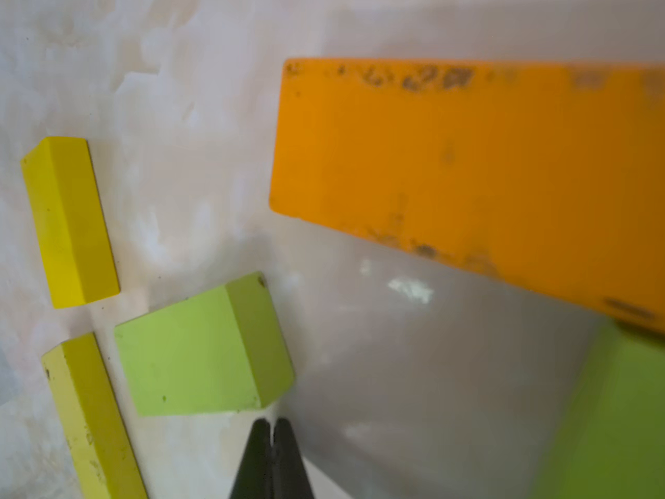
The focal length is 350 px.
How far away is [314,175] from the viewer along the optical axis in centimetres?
6.7

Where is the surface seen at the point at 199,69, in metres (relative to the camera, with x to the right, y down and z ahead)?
(-0.038, -0.048, 0.094)

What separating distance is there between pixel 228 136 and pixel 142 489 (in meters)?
0.14

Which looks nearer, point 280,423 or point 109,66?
point 280,423

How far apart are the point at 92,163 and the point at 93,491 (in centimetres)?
13.0

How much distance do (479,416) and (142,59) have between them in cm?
12.9

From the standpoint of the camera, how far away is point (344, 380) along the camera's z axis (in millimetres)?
87

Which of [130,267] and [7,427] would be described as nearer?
[130,267]

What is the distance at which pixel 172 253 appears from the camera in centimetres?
11.1

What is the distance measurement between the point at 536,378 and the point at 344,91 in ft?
0.19

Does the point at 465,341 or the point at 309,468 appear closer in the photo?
the point at 465,341

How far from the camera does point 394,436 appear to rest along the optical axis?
0.08 metres

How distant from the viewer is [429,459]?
0.08 meters

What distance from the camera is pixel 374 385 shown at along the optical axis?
0.08 meters

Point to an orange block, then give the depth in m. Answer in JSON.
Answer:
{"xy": [518, 172], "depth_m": 0.053}

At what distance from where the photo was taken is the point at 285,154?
69 millimetres

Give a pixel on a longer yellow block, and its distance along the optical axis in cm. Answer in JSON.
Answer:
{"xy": [99, 448], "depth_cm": 13.3}

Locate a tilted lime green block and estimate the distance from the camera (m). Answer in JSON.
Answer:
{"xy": [199, 355], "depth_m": 0.088}

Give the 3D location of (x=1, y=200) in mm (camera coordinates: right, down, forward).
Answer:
(-193, -27, 176)

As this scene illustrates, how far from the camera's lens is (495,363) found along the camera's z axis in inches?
2.81
